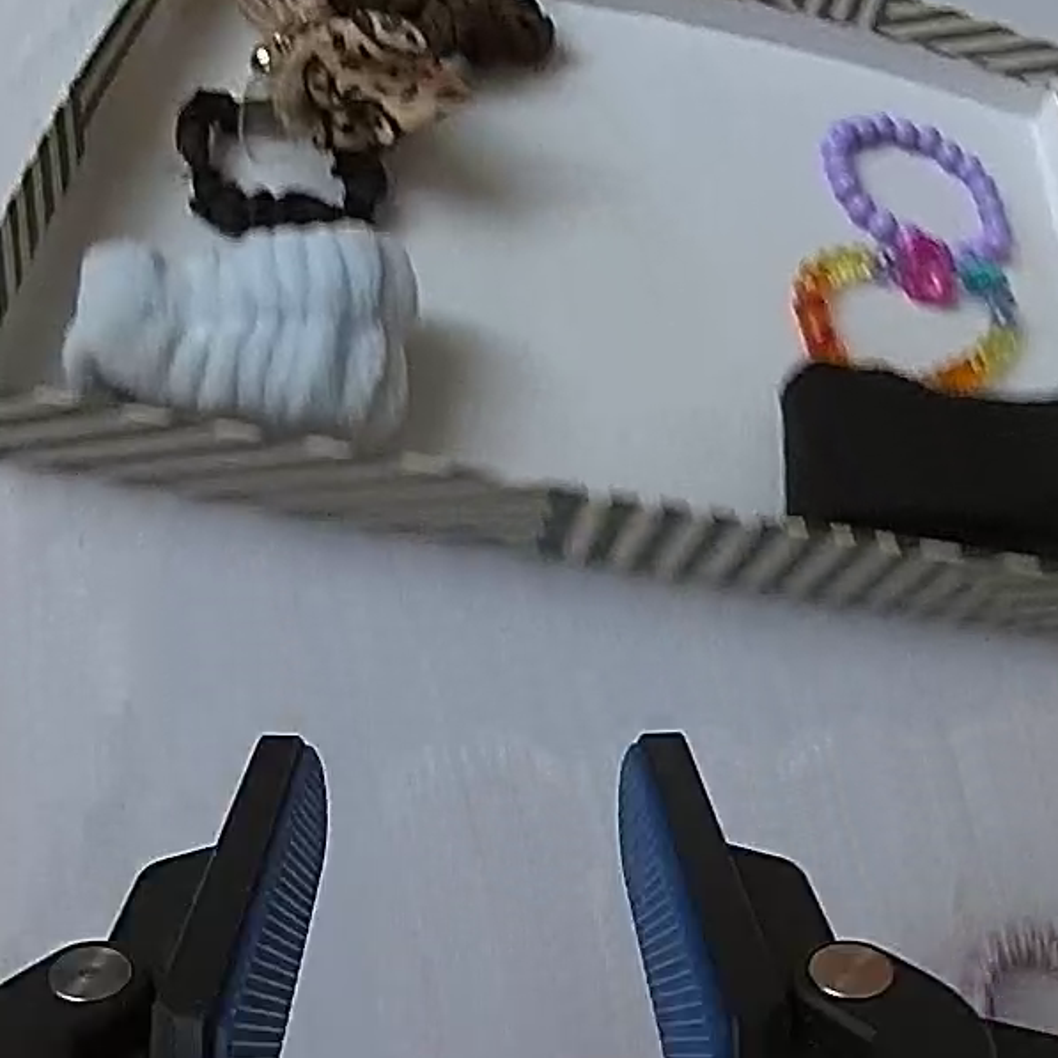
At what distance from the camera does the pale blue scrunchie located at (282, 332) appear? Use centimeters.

24.4

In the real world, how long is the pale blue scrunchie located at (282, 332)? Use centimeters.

8.0

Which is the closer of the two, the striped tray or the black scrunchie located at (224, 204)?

striped tray

